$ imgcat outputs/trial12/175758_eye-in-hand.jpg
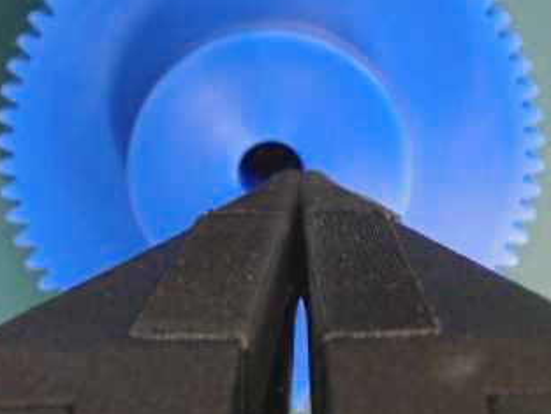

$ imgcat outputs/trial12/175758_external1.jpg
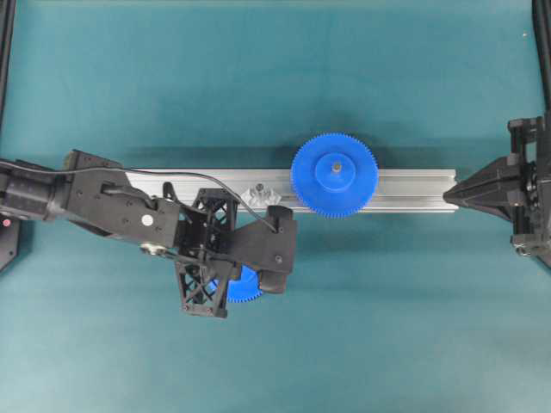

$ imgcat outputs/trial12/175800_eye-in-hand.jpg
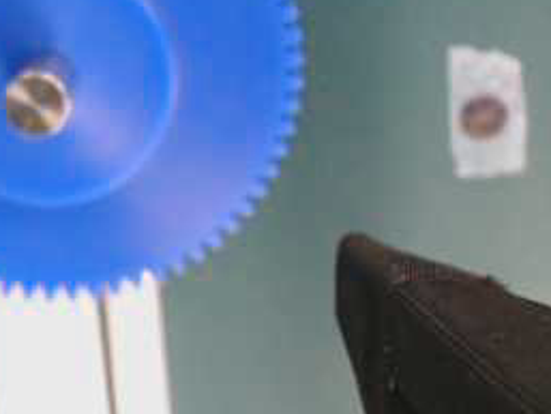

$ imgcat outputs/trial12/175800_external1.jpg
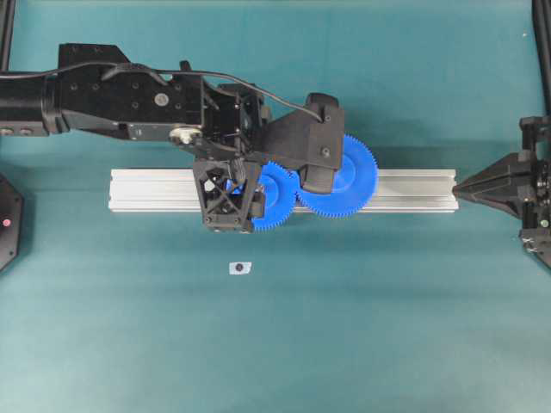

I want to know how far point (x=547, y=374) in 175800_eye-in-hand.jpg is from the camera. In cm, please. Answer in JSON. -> {"answer_cm": 11.2}
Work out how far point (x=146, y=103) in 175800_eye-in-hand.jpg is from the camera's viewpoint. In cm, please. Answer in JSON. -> {"answer_cm": 26.5}
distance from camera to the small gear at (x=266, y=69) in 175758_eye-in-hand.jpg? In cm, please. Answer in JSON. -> {"answer_cm": 19.6}
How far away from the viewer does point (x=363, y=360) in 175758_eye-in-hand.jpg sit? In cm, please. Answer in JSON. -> {"answer_cm": 9.4}
